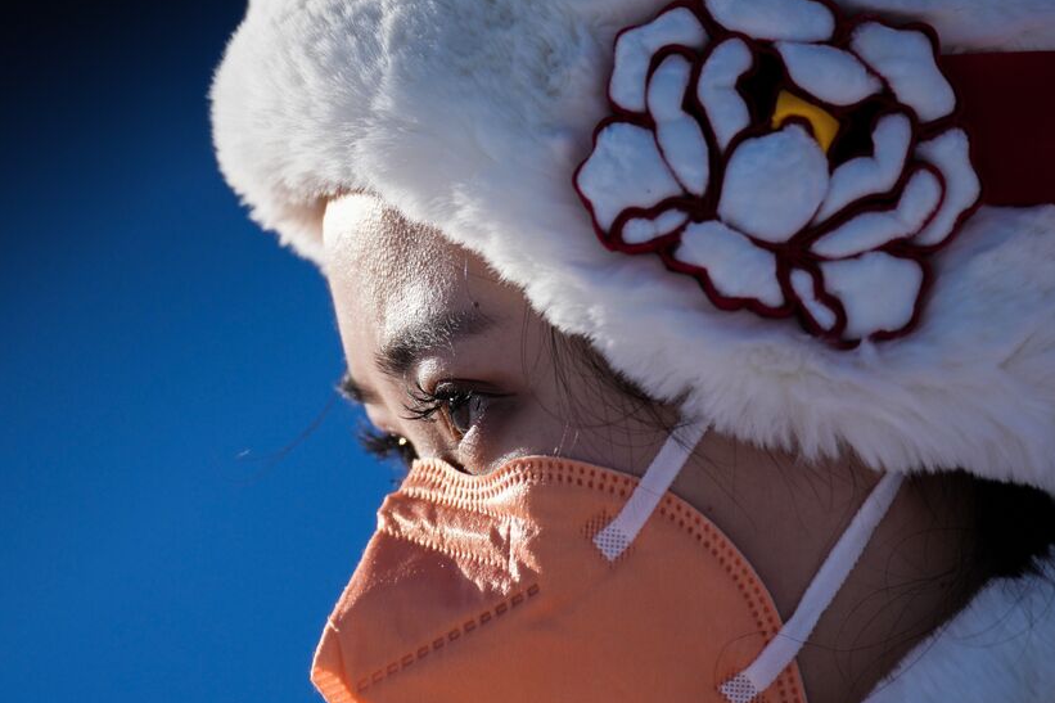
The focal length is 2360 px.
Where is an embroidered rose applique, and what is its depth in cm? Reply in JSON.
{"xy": [784, 158], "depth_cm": 48.1}
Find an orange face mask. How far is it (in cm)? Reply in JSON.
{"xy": [572, 644], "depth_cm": 51.8}
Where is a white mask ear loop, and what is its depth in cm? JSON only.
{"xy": [814, 598], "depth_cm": 51.1}
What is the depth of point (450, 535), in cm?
54.3
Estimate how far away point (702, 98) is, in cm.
48.2
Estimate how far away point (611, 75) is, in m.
0.490
